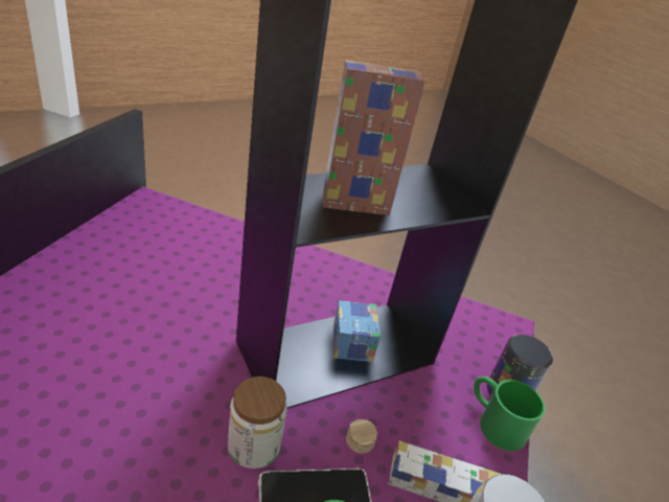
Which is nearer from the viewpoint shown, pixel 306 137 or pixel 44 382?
pixel 306 137

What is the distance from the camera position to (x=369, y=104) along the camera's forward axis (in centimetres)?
60.0

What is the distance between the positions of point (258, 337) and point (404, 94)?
402mm

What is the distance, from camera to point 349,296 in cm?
103.4

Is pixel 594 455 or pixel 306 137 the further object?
pixel 594 455

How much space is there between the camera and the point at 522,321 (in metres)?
1.058

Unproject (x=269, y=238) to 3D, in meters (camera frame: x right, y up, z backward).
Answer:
(-0.084, 0.015, -0.665)

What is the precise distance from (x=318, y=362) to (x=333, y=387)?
57 mm

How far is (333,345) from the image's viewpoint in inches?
35.59

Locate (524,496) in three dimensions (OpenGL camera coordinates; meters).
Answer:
(0.213, -0.275, -0.579)

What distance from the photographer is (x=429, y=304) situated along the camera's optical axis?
898 millimetres

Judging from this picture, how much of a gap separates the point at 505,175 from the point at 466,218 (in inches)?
3.02

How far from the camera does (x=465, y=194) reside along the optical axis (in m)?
0.777

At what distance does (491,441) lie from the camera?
0.799 metres

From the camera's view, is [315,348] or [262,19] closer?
[262,19]

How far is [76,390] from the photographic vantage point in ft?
2.488

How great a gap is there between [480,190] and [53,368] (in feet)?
2.269
